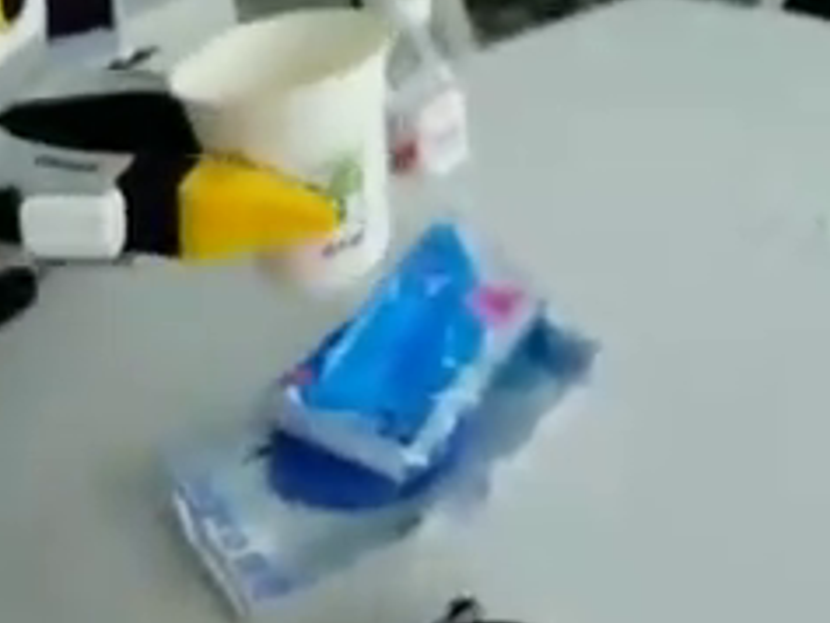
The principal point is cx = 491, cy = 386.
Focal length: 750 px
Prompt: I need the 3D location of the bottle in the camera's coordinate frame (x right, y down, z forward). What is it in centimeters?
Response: (-4.4, -14.2, 43.8)

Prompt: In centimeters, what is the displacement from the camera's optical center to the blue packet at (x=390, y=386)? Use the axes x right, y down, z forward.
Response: (-5.3, 1.1, 35.1)

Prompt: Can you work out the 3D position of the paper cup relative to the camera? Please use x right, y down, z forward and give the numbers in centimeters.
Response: (-6.3, -7.6, 19.6)

